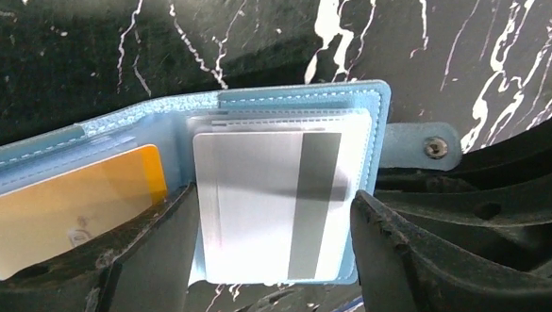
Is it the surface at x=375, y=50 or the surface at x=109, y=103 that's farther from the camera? the surface at x=375, y=50
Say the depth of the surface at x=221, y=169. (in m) 0.139 m
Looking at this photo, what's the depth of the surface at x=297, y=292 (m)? 0.280 m
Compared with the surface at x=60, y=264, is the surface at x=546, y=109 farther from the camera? yes
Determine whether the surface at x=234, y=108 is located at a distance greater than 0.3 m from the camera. no
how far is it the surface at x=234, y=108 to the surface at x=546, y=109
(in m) 0.310 m
